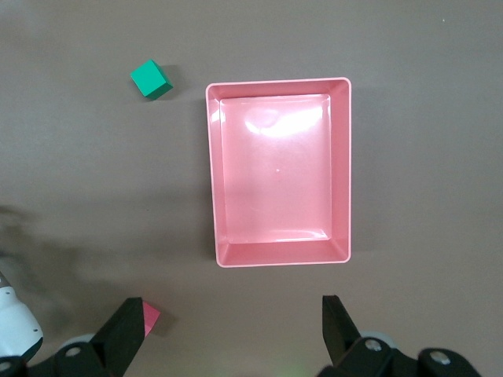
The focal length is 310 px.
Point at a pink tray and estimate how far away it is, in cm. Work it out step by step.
Position in the image: (340, 169)
Edge pixels: (210, 175), (350, 170)
Apparent size = √((350 - 210)² + (175 - 170)²) = 140 px
Actual size ≈ 24.8 cm
Distance = focal length × actual size / apparent size = 310 × 24.8 / 140 = 54.9 cm
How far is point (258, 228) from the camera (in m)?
0.644
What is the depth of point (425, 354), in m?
0.098
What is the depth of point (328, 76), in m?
0.593
